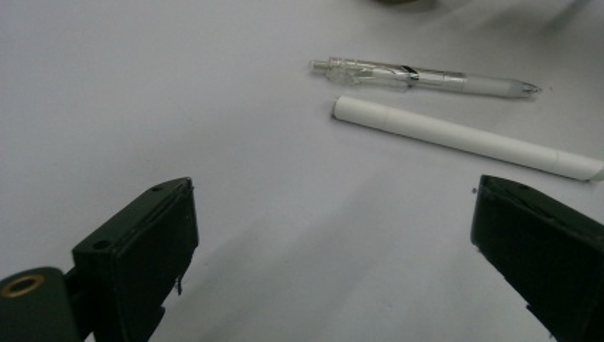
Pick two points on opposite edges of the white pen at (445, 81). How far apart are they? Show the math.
Actual size ~ 14.8 cm
Endpoints: (312, 67), (538, 92)
Apparent size = sqrt((538 - 312)**2 + (92 - 67)**2) = 227 px
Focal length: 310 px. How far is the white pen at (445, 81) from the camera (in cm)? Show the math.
Depth = focal length * actual size / apparent size = 310 * 14.8 / 227 = 20.2 cm
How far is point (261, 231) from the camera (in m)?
0.130
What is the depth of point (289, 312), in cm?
11.3
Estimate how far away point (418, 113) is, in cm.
18.0
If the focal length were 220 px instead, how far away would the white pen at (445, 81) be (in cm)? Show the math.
Depth = focal length * actual size / apparent size = 220 * 14.8 / 227 = 14.3 cm
